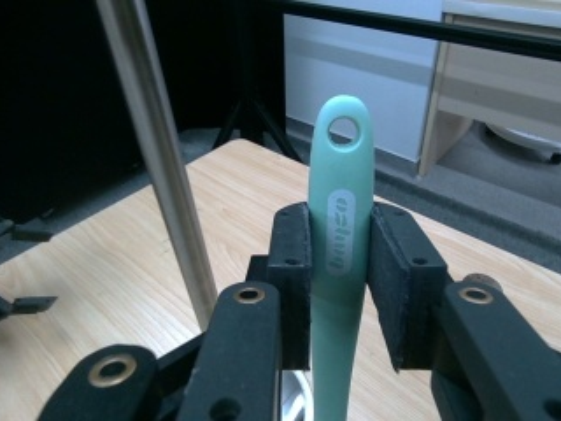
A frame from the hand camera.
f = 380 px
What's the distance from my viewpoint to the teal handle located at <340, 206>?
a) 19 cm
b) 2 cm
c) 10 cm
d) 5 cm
c)
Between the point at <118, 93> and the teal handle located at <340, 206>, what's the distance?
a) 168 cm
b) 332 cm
a)
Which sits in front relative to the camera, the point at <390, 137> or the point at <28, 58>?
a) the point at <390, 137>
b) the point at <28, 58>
b)
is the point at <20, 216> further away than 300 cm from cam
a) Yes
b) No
b)
